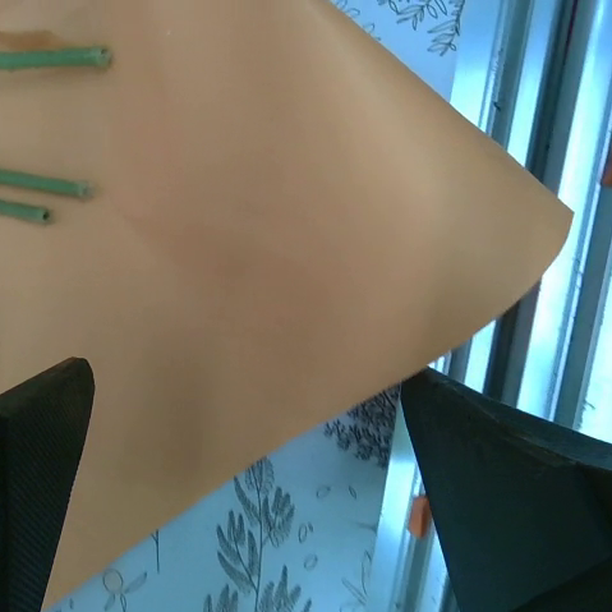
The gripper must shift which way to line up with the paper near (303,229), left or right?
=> Right.
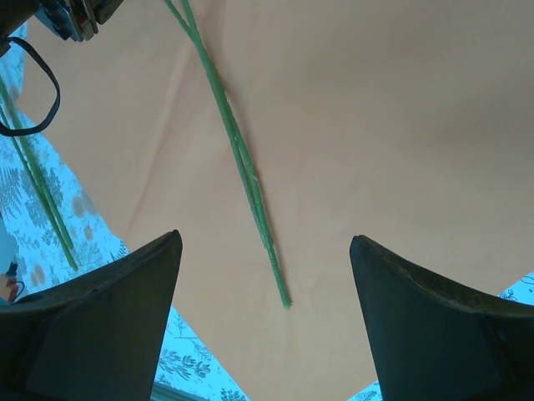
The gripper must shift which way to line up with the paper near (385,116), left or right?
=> Right.
